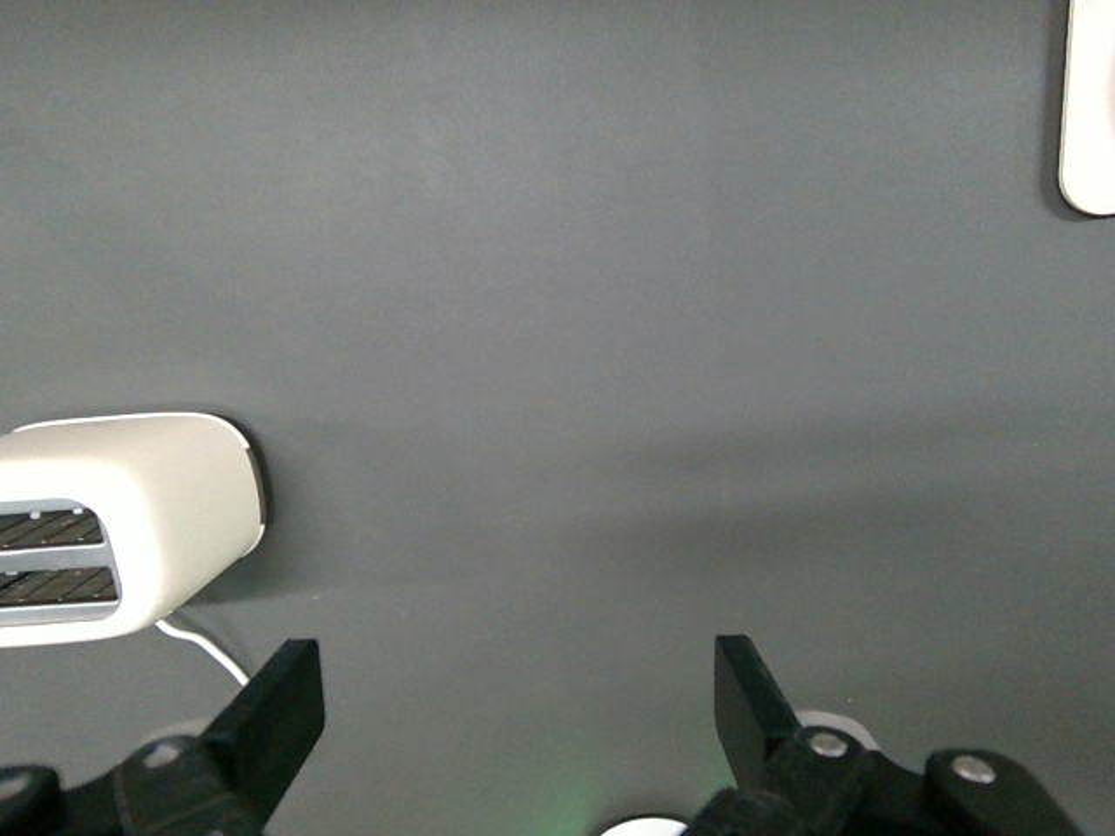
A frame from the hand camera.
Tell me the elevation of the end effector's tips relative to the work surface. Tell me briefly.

The fingertips are 41.9 centimeters off the work surface.

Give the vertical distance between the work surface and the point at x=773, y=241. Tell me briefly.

Measured up from the work surface, the point at x=773, y=241 is at 0.0 centimeters.

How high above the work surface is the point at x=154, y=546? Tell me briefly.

Relative to the work surface, the height of the point at x=154, y=546 is 15.4 centimeters.

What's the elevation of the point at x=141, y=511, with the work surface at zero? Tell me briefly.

Relative to the work surface, the height of the point at x=141, y=511 is 15.3 centimeters.

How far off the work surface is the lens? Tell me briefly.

The lens's height over the work surface is 56.5 centimeters.

